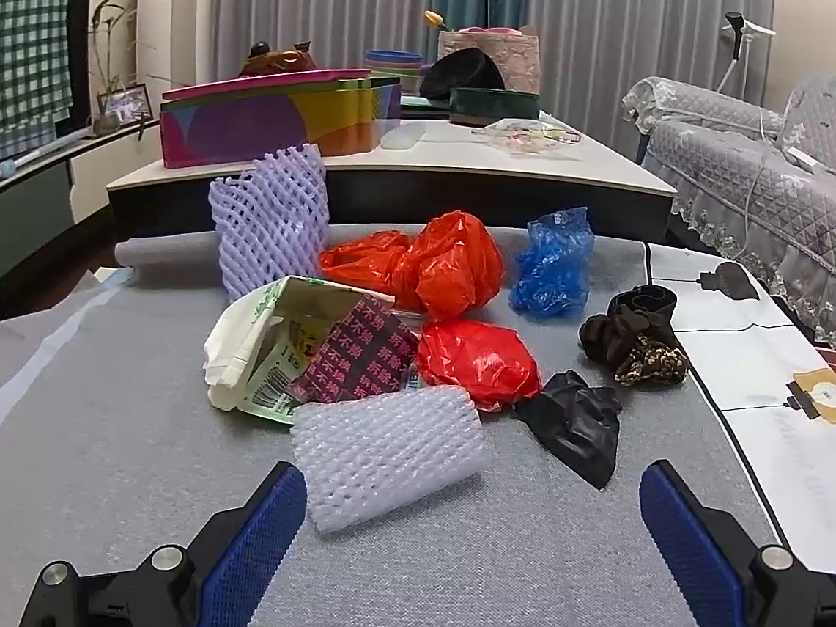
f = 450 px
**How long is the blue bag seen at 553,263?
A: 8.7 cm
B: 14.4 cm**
A

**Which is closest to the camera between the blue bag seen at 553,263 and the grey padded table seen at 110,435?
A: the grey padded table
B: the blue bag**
A

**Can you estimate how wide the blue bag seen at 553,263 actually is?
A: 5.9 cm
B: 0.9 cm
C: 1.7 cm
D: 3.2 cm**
A

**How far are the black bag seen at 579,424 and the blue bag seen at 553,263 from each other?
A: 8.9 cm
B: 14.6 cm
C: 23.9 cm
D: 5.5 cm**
B

